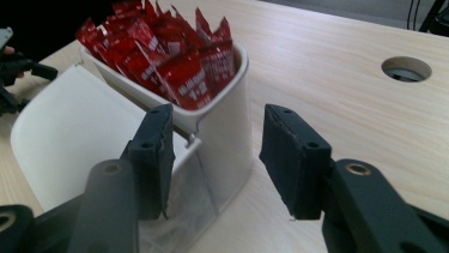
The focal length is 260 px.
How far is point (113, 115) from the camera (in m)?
0.195
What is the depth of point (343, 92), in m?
0.316
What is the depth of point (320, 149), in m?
0.071
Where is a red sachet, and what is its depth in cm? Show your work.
Pixel: (181, 73)
Opposite edges: (168, 89), (204, 75)
Size in the image = sqrt((204 - 168)**2 + (89 - 75)**2) = 39 px
True size ~ 2.3 cm
Distance from the camera = focal length * true size / size in the image = 260 * 2.3 / 39 = 15.3 cm
